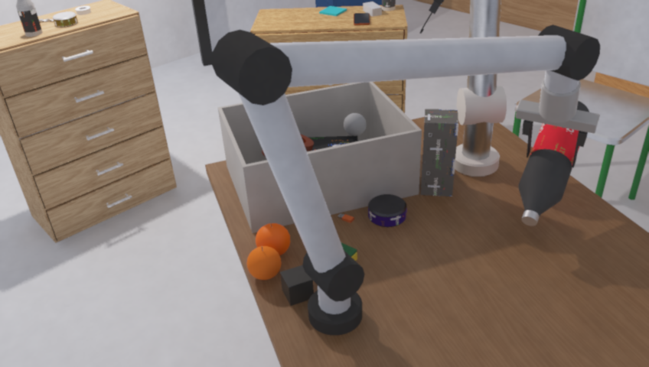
Question: Determine the distance from the spot at pixel (362, 20) to the block at (296, 285). Give it in metres. Just the number.
Answer: 1.67

Question: Distance, the can at (387, 210) to the ball at (354, 124), in metres? Just the number.
Answer: 0.27

Question: Out of the bottle at (548, 170) and the ball at (354, 124), which one is the farther away?
Answer: ball

Question: the depth at the block at (296, 285), in metres? Just the number.
Answer: 1.10

Question: camera to the can at (387, 210) distance pls
Give it in metres. Just the number.
Answer: 1.30

